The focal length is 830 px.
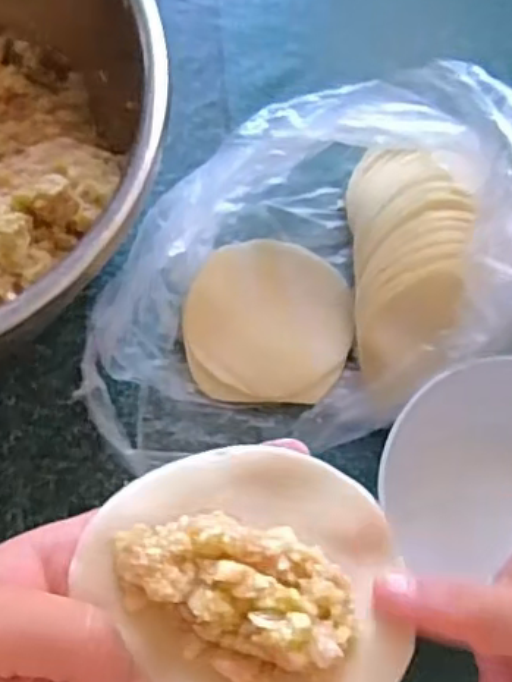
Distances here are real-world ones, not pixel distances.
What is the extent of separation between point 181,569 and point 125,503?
2.8 cm

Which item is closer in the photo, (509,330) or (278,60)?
(509,330)

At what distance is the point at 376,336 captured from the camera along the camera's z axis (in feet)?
1.293

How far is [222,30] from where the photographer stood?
501 millimetres

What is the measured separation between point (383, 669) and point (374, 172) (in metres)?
0.307

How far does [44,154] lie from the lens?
38.9 cm

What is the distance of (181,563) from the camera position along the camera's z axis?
0.196 meters

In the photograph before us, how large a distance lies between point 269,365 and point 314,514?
21.0 centimetres

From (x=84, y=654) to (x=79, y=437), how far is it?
230 millimetres

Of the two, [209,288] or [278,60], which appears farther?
[278,60]

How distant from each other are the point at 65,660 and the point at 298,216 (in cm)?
31.4

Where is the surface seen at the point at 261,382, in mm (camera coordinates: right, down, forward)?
(3, 22, 417)

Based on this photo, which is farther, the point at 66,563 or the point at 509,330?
the point at 509,330

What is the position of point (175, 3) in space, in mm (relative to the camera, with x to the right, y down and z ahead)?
(-46, -182, 499)

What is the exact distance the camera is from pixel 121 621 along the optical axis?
203mm

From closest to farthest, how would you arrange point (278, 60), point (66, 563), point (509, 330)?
point (66, 563) < point (509, 330) < point (278, 60)

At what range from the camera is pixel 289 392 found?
41.8 cm

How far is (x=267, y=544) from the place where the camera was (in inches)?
7.73

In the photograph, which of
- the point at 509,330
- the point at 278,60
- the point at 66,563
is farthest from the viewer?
the point at 278,60

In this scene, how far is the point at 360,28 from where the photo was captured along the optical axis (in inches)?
20.36

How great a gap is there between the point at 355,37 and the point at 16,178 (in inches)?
9.27

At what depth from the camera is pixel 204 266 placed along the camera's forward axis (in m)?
0.419

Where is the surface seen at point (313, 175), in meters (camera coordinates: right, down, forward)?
(0.030, -0.085, 0.466)
